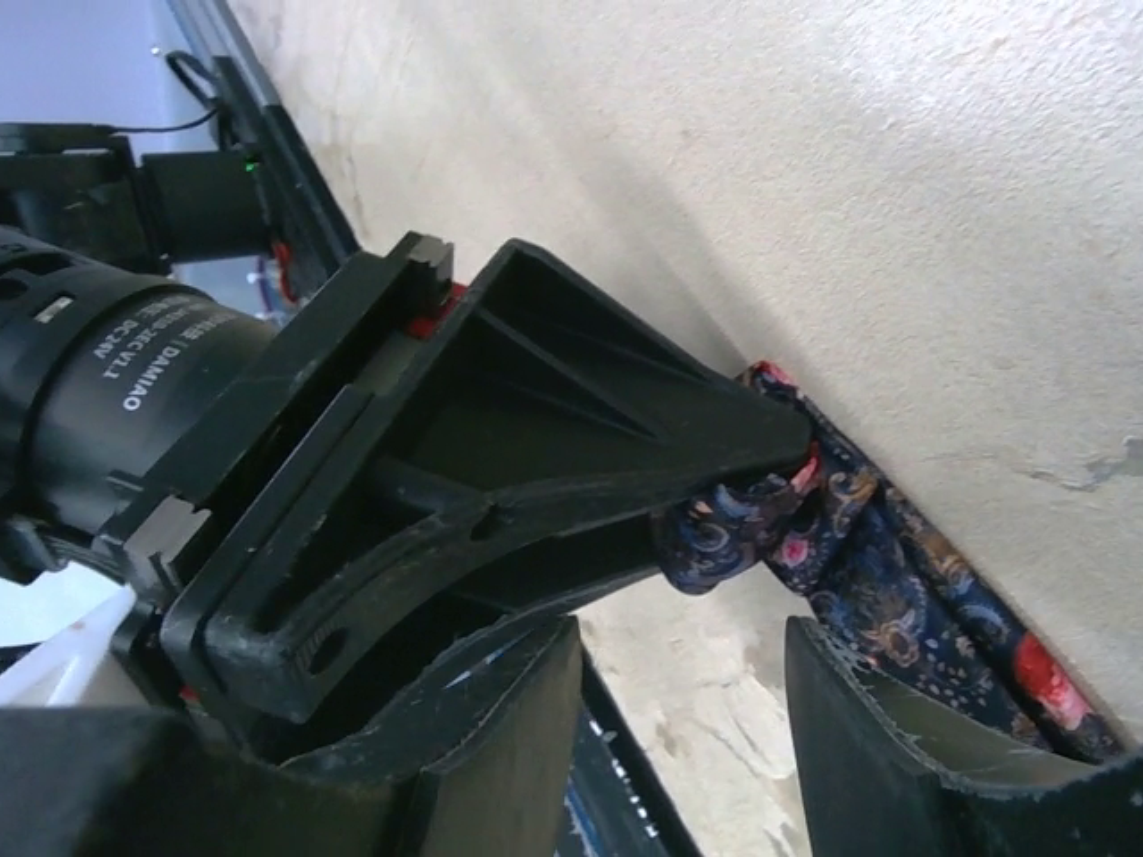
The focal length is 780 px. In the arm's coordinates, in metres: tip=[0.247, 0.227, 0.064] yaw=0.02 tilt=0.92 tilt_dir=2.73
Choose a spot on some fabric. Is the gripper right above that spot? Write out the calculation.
Fabric: pixel (829, 525)
Spot straight below the gripper: (844, 541)
Gap right in the picture ≈ -0.004 m
Gap up in the picture ≈ 0.002 m
Picture right, in the arm's axes = (cos(yaw), sin(yaw)) = (cos(0.02), sin(0.02)) = (1.000, 0.020)
Picture up, in the arm's axes = (-sin(yaw), cos(yaw)) = (-0.020, 1.000)
Move = gap right · picture right + gap up · picture up = -0.004 · (1.000, 0.020) + 0.002 · (-0.020, 1.000) = (-0.004, 0.002) m
Goal = tip + move = (0.247, 0.227) + (-0.004, 0.002) = (0.243, 0.229) m
Length of the move = √((-0.004)² + 0.002²) = 0.004 m
Lined up (within 0.02 m)? 0.004 < 0.02, so yes
